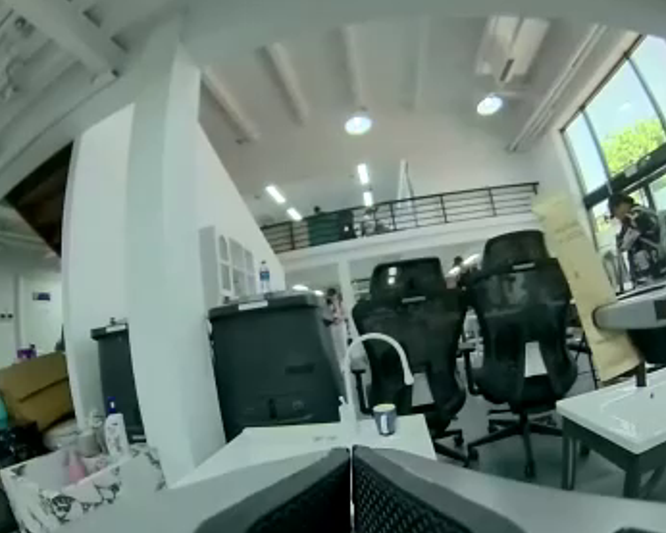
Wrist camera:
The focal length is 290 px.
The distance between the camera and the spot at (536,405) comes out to 4 ft.
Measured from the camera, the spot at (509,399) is 4 ft away.
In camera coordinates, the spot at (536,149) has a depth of 21 ft.
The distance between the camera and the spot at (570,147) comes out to 18 ft.
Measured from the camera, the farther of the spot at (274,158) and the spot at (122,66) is the spot at (274,158).
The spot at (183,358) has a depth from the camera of 3 ft.
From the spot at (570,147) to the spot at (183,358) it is 26 ft.
